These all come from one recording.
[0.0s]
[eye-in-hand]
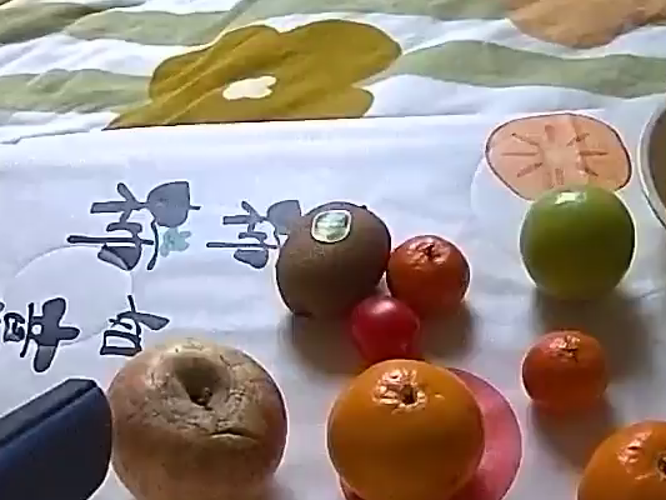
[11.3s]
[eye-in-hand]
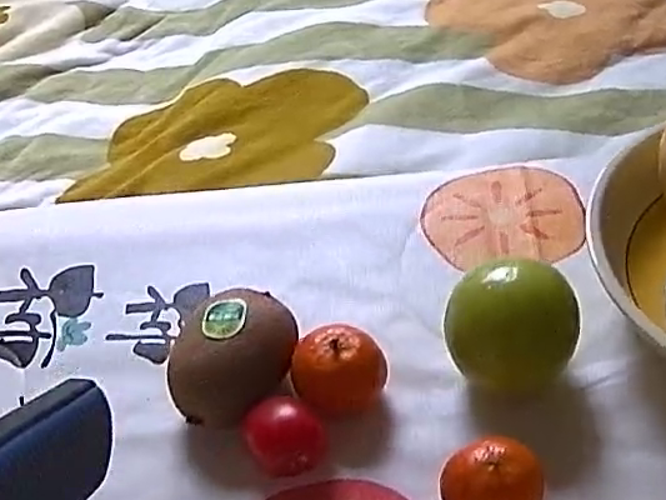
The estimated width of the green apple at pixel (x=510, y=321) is 0.054 m.
